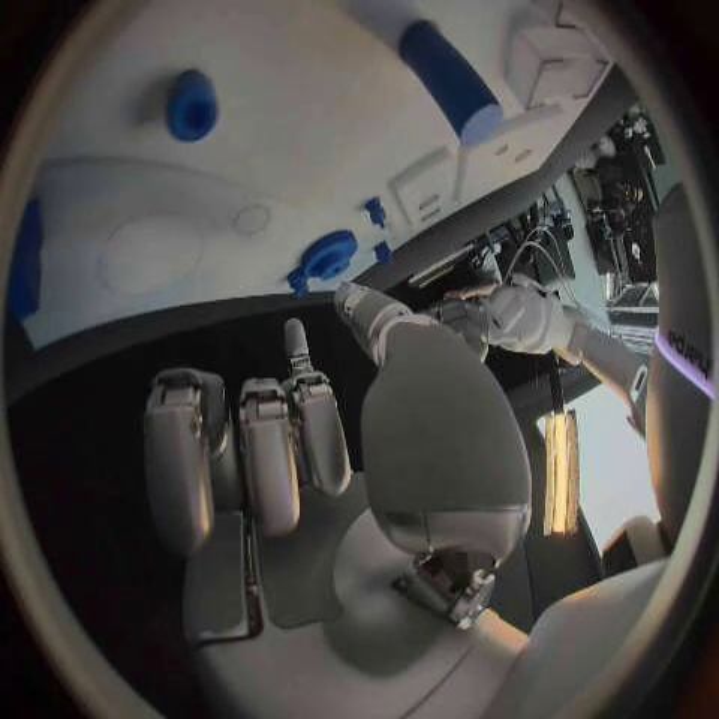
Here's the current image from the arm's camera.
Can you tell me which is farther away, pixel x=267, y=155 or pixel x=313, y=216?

Of the pair pixel x=267, y=155 and pixel x=313, y=216, the one farther out is pixel x=313, y=216.

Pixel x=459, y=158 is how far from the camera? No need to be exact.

Looking through the camera, pixel x=459, y=158 is about 0.13 metres away.

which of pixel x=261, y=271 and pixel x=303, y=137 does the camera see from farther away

Between pixel x=303, y=137 and pixel x=261, y=271, the one that lies farther from the camera is pixel x=261, y=271.

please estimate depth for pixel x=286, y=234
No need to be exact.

Pixel x=286, y=234 lies at roughly 0.14 metres from the camera.

